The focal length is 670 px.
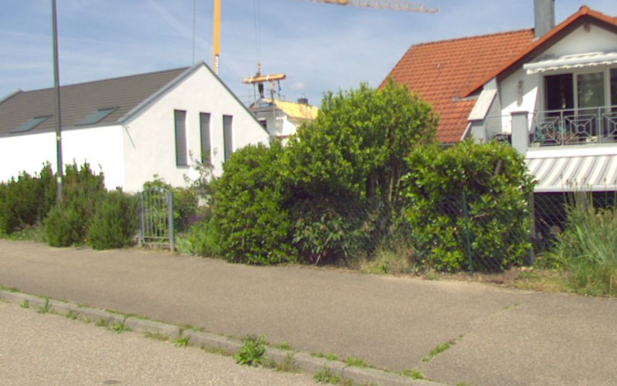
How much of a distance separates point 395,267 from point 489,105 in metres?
9.17

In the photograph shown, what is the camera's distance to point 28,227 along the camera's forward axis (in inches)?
665

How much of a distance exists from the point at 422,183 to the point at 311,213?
2.02 m

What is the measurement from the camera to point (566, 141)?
16.0m

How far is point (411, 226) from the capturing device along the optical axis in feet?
30.7

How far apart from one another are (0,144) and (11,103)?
664 cm

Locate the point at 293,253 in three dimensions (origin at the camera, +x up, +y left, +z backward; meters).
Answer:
(-0.92, 0.22, -10.43)

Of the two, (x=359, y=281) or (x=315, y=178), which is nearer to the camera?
(x=359, y=281)

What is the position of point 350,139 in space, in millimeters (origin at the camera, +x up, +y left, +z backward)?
(732, -596, -9308)

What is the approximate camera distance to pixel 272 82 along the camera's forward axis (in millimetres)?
46717

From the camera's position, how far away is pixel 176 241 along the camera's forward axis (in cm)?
1202

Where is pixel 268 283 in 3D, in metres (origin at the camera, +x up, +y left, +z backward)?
(-1.15, 0.52, -8.75)

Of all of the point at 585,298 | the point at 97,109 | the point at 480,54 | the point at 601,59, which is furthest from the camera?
the point at 97,109

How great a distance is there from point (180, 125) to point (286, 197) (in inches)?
723

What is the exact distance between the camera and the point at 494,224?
8.43 meters

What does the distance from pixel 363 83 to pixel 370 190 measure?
5.12 feet

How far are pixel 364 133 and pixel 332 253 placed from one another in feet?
5.92

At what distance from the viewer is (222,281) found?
9211mm

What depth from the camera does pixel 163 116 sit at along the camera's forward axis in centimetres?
2679

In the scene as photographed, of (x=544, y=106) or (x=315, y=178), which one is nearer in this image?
(x=315, y=178)

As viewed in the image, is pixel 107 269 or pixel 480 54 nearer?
pixel 107 269

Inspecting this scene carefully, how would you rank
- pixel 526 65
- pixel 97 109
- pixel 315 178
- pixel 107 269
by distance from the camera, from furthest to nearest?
pixel 97 109
pixel 526 65
pixel 107 269
pixel 315 178

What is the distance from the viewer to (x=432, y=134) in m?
10.3
